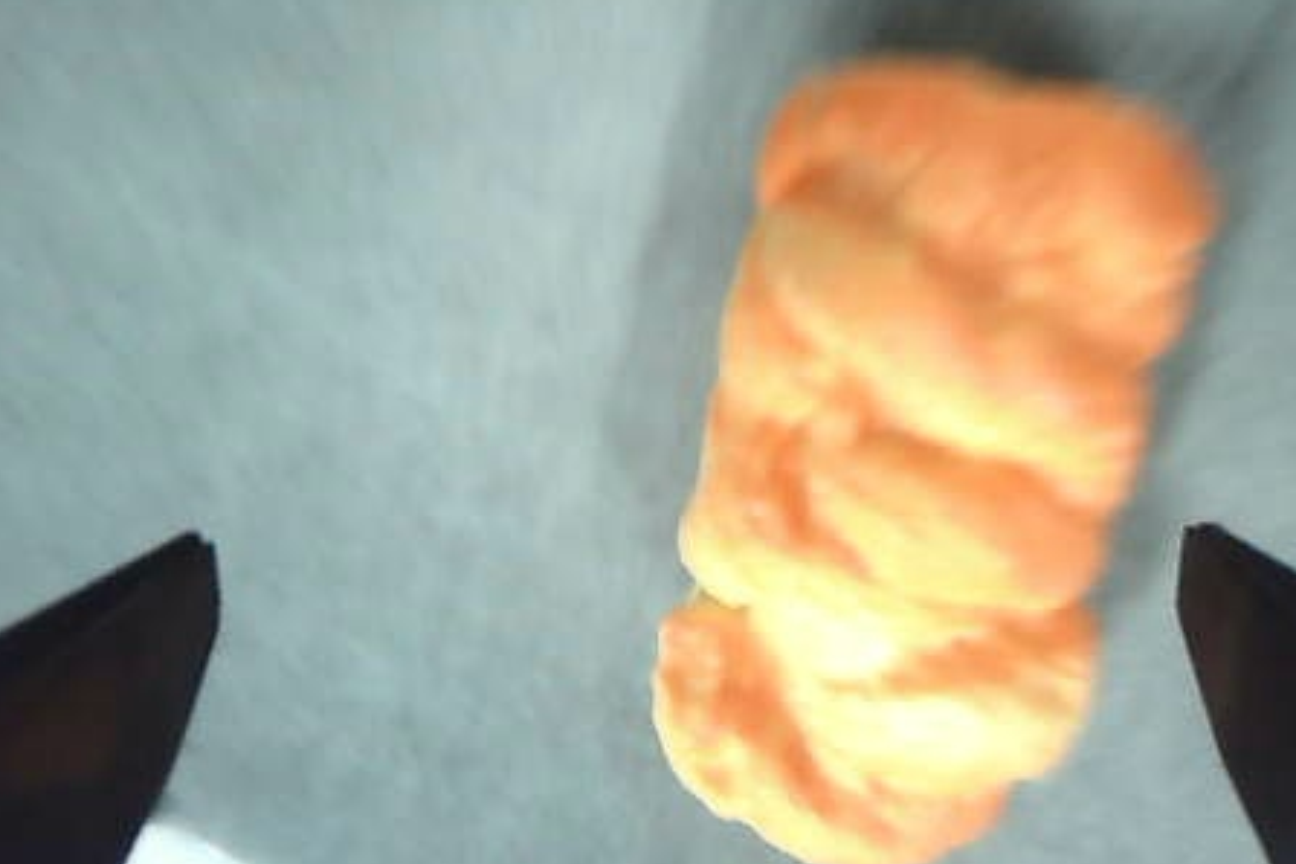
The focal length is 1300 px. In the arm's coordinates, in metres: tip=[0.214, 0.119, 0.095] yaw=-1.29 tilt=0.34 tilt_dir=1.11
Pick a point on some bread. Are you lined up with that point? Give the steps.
Bread: at (935, 450)
Where the gripper would land: (784, 452)
Offset right in the image: about 0.018 m
Offset up in the image: about 0.002 m
Image right, in the arm's axes = (cos(yaw), sin(yaw)) = (cos(-1.29), sin(-1.29)) = (0.277, -0.961)
Image up, in the arm's axes = (-sin(yaw), cos(yaw)) = (0.961, 0.277)
Move = offset right * image right + offset up * image up = 0.018 * (0.277, -0.961) + 0.002 * (0.961, 0.277) = (0.007, -0.017) m
Target = tip + move = (0.214, 0.119) + (0.007, -0.017) = (0.221, 0.102) m
Distance to move = sqrt(0.007^2 + (-0.017)^2) = 0.018 m
Lined up (within 0.02 m)? 0.018 < 0.02, so yes
